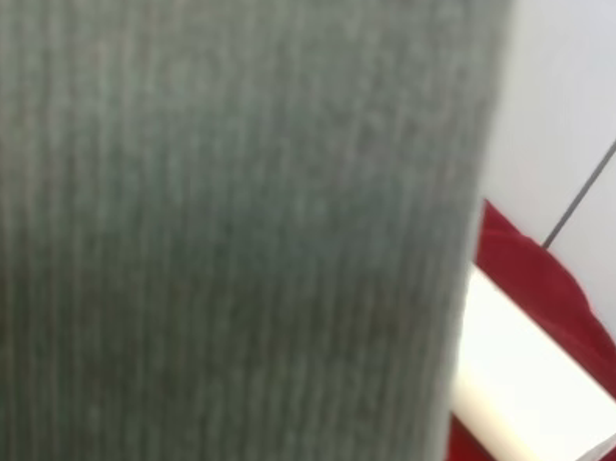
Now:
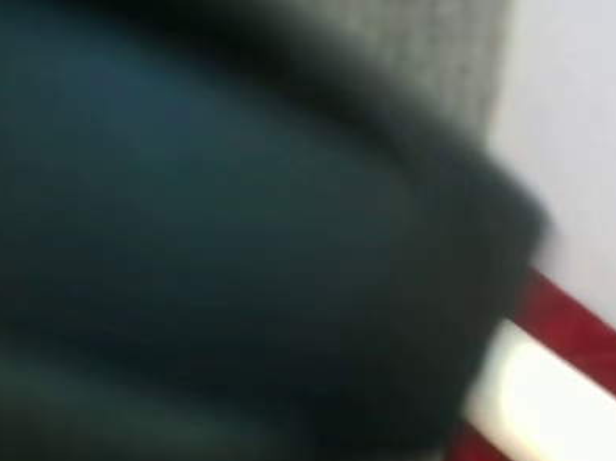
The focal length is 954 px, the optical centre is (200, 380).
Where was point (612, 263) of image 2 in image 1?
[500, 153]
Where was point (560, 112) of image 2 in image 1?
out of view
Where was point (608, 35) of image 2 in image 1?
out of view
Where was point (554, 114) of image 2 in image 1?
out of view
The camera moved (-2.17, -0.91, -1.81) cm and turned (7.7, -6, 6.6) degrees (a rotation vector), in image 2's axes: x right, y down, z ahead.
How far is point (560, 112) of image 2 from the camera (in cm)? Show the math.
Match in image 1: out of view, so can't triangulate
Estimated depth ≈ 49.3 cm
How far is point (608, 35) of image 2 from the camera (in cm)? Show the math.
Match in image 1: out of view, so can't triangulate
Estimated depth ≈ 45.3 cm
